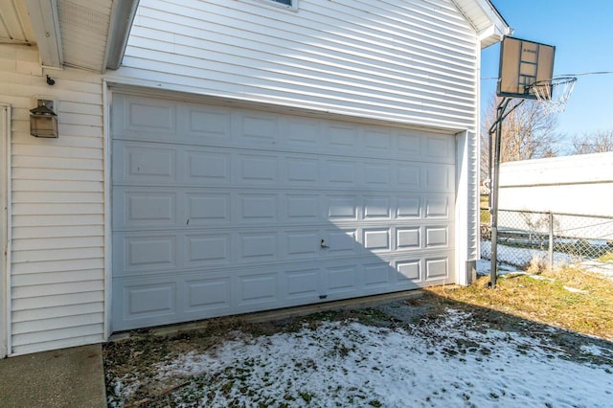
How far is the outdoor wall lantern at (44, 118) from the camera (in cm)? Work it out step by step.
Opposite edges: (43, 98), (43, 138)
Physical size ≈ 33.9 cm
Size in the image = 138 - 98 = 40 px
Focal length ≈ 320 px
Distance = focal length * physical size / size in the image = 320 * 33.9 / 40 = 271.2 cm
